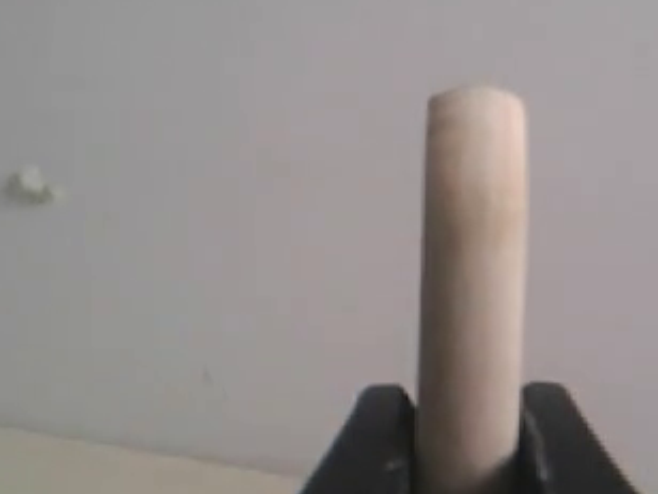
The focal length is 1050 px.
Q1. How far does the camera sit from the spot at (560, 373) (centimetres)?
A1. 46.5 centimetres.

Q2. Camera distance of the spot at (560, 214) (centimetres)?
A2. 44.3 centimetres.

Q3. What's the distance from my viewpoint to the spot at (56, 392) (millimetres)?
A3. 545 millimetres.

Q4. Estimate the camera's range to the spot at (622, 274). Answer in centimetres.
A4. 44.3 centimetres.

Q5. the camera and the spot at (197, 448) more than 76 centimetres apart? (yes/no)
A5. No.

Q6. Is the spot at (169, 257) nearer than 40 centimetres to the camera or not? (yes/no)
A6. No.

